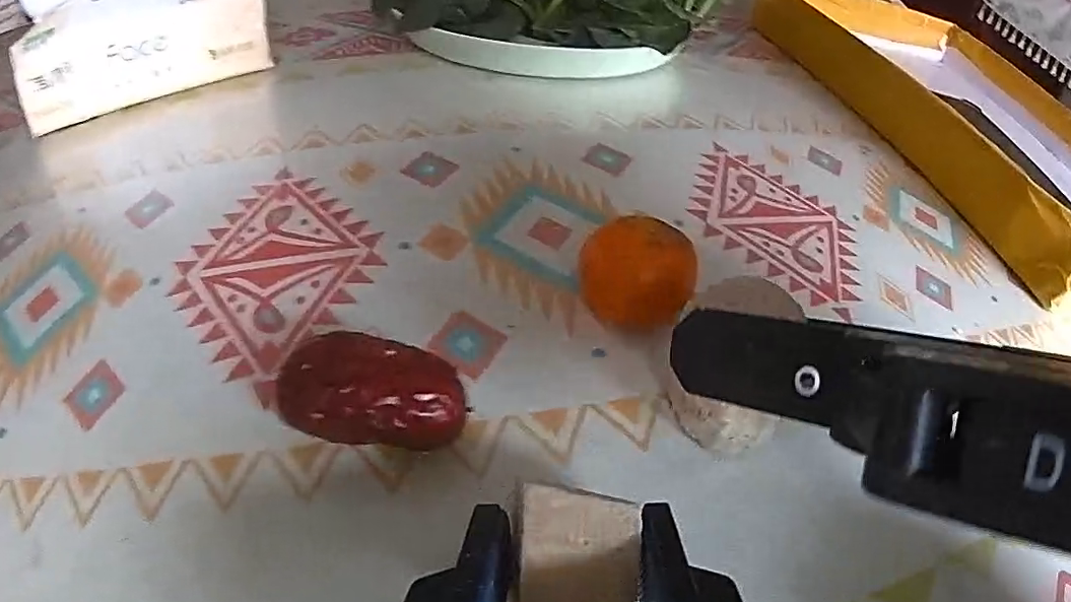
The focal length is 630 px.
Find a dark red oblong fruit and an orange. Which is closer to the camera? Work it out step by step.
Dark red oblong fruit: at (351, 387), depth ≈ 12.8 cm
Orange: at (639, 268), depth ≈ 16.4 cm
Compare the depths: 12.8 < 16.4
Closer to the camera: dark red oblong fruit
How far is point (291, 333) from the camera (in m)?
0.16
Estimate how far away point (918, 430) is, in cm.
6.3
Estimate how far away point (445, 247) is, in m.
0.20
